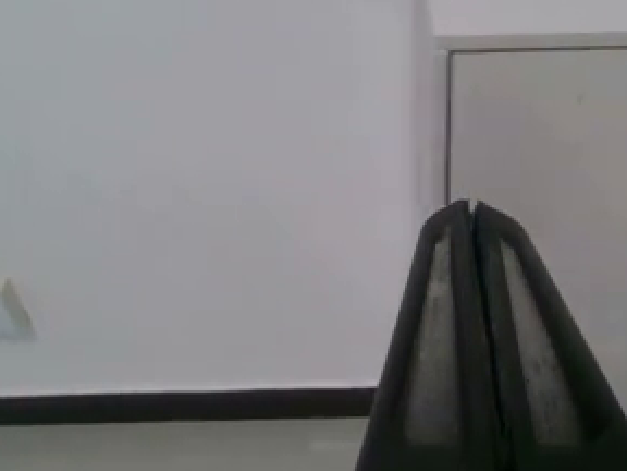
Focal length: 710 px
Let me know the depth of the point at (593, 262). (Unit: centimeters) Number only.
47.4
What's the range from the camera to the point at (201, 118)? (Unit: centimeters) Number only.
73.8
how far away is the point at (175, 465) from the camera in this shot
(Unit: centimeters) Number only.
102.2
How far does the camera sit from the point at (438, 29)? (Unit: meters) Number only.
0.378
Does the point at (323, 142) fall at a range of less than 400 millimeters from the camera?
No
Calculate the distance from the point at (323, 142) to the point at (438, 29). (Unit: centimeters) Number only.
36.8
